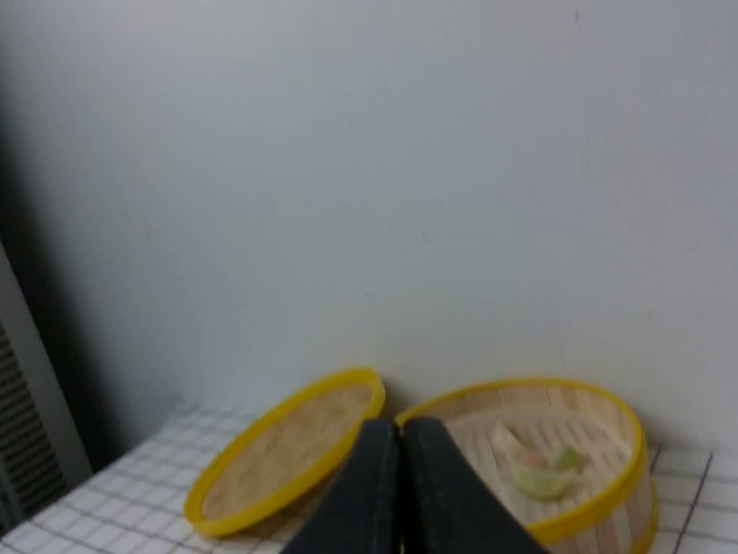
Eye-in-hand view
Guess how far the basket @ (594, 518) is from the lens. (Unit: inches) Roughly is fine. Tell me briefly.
The basket @ (594, 518) lies at roughly 19 in from the camera.
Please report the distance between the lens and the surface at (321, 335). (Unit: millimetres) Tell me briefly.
The camera is separated from the surface at (321, 335) by 802 mm.
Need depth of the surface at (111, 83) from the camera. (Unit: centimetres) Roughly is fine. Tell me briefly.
The z-distance from the camera to the surface at (111, 83) is 82 cm.
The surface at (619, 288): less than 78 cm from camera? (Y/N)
Y
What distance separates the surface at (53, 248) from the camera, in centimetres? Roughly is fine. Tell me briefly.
In camera coordinates, the surface at (53, 248) has a depth of 103 cm.
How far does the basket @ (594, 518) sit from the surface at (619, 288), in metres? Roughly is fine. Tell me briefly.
As the crow flies, the surface at (619, 288) to the basket @ (594, 518) is 0.20 m.
